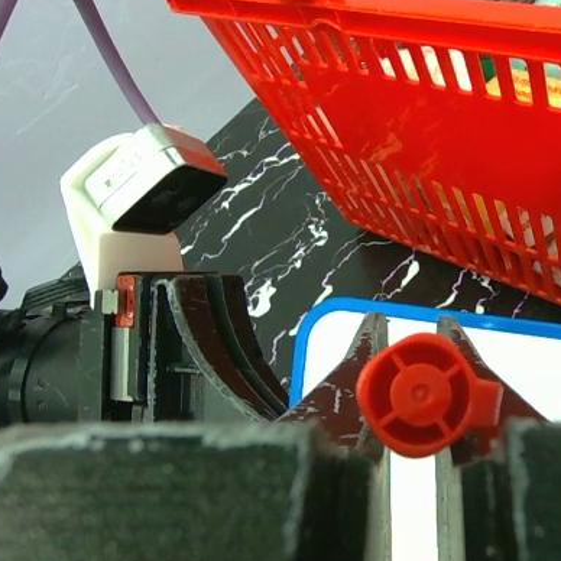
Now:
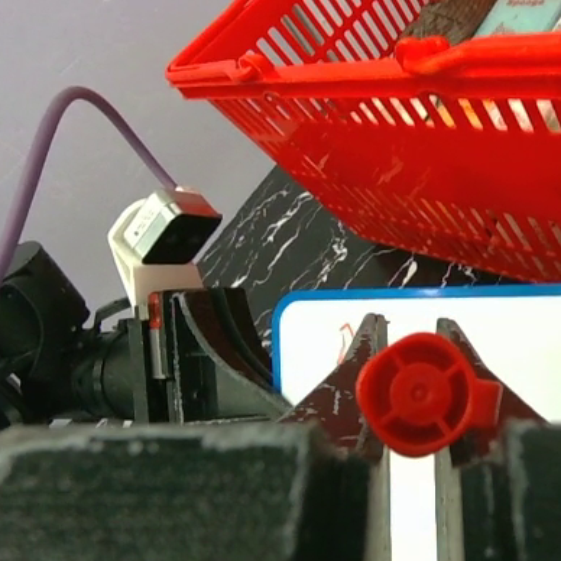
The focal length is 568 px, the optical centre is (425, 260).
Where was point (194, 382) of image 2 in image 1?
[171, 408]
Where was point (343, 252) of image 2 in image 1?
[322, 235]
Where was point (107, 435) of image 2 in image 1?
on the gripper
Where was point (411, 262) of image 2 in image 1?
[411, 261]
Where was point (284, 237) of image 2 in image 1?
[243, 206]
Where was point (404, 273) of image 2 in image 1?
[402, 274]
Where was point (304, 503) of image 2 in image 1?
on the gripper
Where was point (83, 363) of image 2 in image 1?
out of view
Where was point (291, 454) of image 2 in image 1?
on the gripper
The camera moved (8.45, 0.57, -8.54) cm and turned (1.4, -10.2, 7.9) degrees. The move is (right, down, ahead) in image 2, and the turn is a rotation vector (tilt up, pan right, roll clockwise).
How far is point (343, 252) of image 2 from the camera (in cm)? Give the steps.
Same point in image 1: (322, 235)
Lens distortion: small
Without the rotation = (322, 235) rotated by (-1.4, 10.2, -7.9) degrees = (422, 256)
Parallax in x = 422 - 343 = 79 px
Pixels from centre = 422 - 425 = -3 px
Depth = (focal length · move right - pixels from centre · move ahead) / parallax = (568 · 8.45 - (-3) · (-8.54)) / 79 = (4799.6 - 25.62) / 79 = 4773.98 / 79 = 60.4 cm
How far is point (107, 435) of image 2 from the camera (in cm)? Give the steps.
Same point in image 1: it moves with the camera, so can't triangulate
Depth by eye ≈ 3.8 cm
